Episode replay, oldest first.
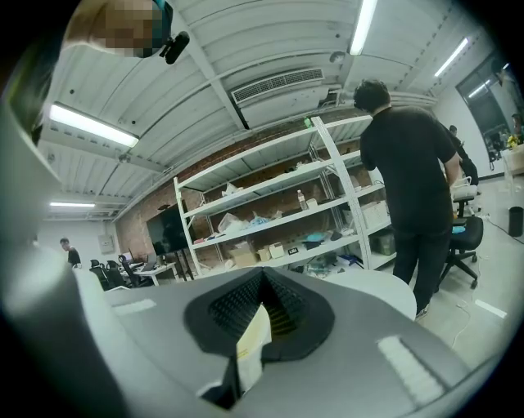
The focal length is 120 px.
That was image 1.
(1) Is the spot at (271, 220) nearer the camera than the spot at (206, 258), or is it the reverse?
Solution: spot at (271, 220)
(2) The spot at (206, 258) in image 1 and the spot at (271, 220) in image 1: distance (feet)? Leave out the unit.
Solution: 5.2
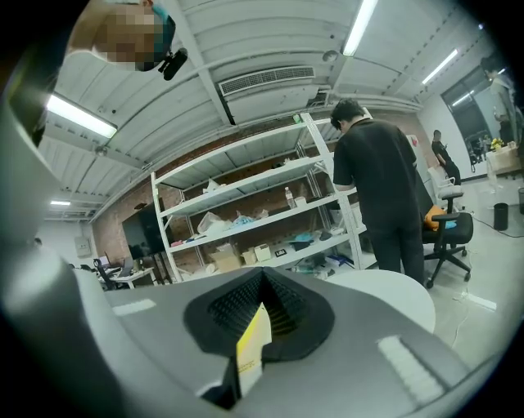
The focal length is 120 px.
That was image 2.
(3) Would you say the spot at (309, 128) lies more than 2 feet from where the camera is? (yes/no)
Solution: Yes
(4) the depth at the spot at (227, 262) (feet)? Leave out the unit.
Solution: 3.8
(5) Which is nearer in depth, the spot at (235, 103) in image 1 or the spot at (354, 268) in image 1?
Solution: spot at (354, 268) in image 1
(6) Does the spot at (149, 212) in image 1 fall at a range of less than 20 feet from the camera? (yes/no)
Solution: Yes
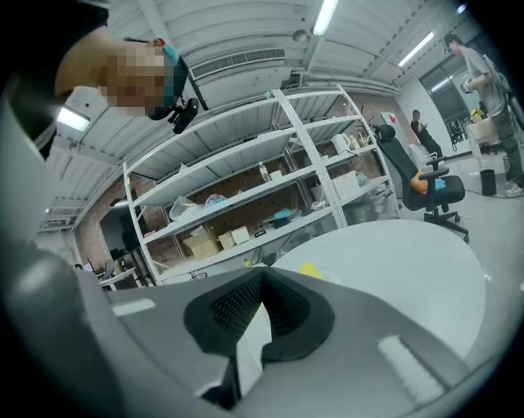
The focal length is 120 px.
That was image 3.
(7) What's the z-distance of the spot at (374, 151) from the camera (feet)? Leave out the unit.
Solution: 5.4
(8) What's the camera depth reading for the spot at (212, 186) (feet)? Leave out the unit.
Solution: 5.2
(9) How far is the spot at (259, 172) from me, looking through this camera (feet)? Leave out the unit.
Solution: 5.3
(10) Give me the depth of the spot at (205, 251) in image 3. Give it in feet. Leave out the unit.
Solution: 3.4
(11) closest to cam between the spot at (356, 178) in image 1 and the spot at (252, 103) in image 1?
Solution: spot at (252, 103) in image 1
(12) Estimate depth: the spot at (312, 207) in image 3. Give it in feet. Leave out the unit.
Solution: 3.8
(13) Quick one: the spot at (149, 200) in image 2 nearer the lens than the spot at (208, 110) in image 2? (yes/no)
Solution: No
